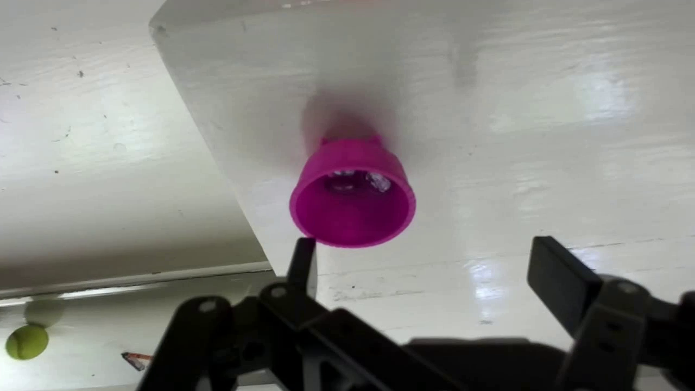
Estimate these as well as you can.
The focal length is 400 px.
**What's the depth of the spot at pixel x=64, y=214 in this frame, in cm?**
54.9 centimeters

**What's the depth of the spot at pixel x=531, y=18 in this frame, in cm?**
15.8 centimeters

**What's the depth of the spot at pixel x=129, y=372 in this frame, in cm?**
96.2 centimeters

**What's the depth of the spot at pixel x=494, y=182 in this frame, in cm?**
22.5 centimeters

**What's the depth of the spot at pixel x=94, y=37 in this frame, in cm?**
37.1 centimeters

